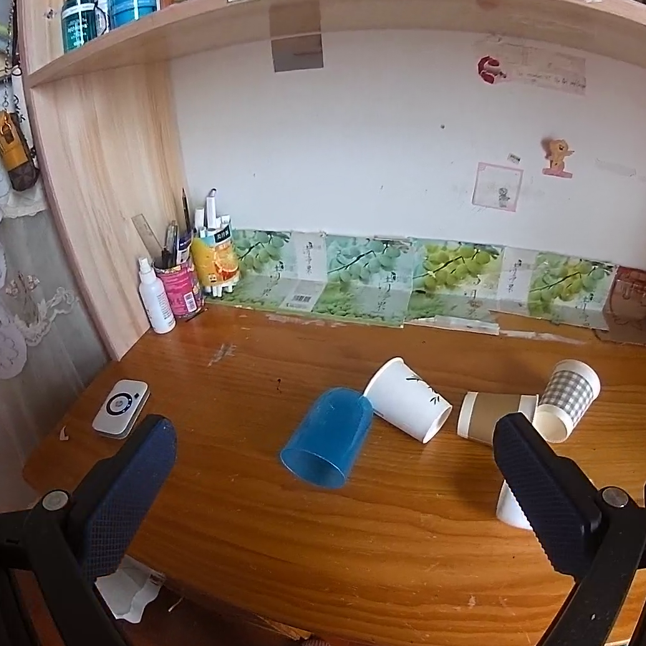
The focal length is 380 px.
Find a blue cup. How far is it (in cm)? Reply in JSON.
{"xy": [322, 449], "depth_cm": 35.3}
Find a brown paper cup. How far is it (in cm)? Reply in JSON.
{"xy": [481, 409], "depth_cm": 38.1}
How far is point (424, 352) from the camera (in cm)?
54.1
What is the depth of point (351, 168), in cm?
58.2
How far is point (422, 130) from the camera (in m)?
0.52
